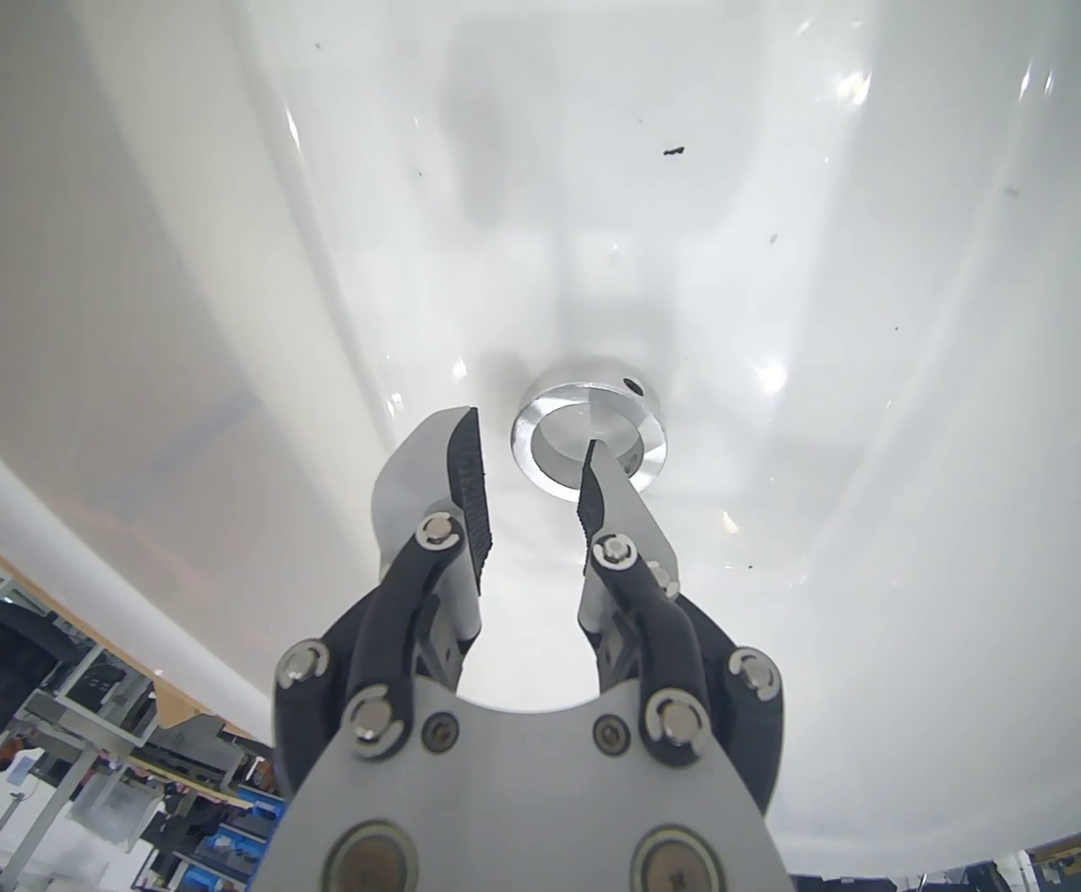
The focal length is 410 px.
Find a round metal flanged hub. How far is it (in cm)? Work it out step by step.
Position in the image: (579, 400)
Edge pixels: (511, 440), (661, 417)
Size in pixels = sqrt((661 - 511)**2 + (440 - 417)**2) = 152 px
True size ~ 4.8 cm
Distance from the camera = focal length * true size / size in pixels = 410 * 4.8 / 152 = 12.9 cm
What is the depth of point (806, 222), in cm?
9.2
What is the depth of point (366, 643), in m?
0.07
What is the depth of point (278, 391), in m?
0.16
